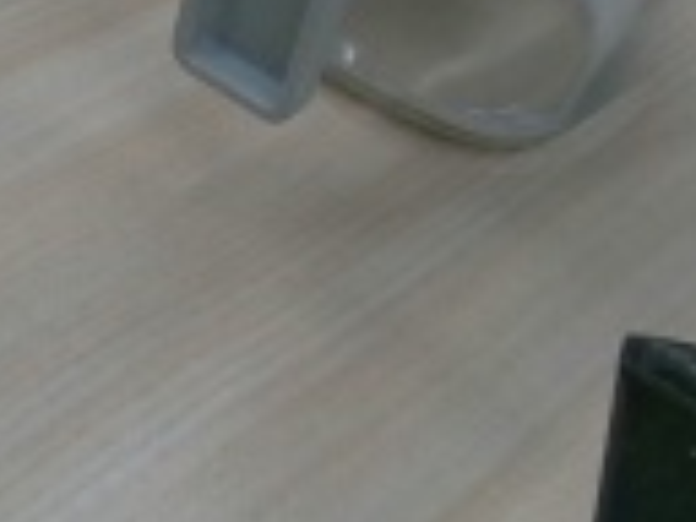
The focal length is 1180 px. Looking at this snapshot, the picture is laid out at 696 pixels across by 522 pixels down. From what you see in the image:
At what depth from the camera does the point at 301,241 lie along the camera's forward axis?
0.188 meters

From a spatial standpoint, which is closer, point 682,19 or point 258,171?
point 258,171

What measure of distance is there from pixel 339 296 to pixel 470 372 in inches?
0.86

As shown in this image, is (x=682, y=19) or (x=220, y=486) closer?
(x=220, y=486)

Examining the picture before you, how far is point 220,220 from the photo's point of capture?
0.188 metres

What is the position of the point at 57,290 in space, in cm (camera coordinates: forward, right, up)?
(17.0, -4.3, -0.4)

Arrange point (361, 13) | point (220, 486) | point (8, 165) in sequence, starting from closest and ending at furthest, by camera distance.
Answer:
point (220, 486) < point (8, 165) < point (361, 13)

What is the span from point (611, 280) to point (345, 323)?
45mm

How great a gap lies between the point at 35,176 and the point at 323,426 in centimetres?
6.1

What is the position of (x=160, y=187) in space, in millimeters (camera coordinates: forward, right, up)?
(189, -30, 12)

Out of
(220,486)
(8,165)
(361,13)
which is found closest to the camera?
(220,486)

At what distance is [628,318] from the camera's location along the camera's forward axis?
19.5 centimetres

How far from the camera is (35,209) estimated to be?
0.179 m

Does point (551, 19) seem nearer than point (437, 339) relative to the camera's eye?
No

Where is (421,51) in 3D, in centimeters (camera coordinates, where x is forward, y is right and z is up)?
(22.2, 1.2, 3.7)

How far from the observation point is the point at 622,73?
0.235m

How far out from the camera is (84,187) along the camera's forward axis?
185 millimetres

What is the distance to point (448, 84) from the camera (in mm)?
219

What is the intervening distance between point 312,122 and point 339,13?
0.037m

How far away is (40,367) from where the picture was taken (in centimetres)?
16.1

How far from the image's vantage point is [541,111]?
22.2 centimetres

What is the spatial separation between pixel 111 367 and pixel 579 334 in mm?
71

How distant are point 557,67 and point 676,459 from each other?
14.9 centimetres
